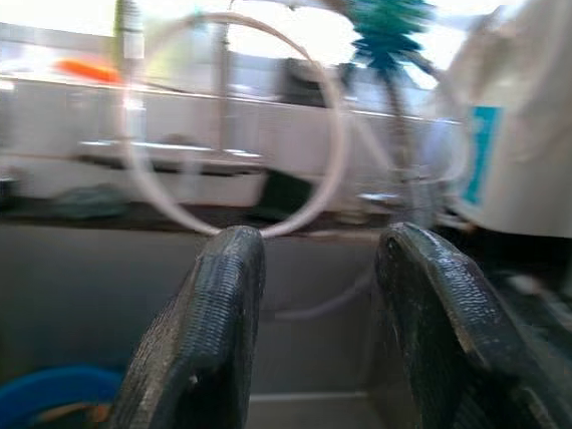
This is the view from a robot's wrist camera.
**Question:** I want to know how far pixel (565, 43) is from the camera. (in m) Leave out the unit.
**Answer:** 0.339

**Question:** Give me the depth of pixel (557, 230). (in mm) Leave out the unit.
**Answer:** 344

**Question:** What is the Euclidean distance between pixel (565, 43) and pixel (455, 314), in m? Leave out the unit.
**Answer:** 0.386

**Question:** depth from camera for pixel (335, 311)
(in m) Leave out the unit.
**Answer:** 0.486

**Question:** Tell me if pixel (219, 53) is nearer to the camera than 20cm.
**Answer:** no

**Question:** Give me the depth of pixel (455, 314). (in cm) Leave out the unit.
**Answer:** 6.2

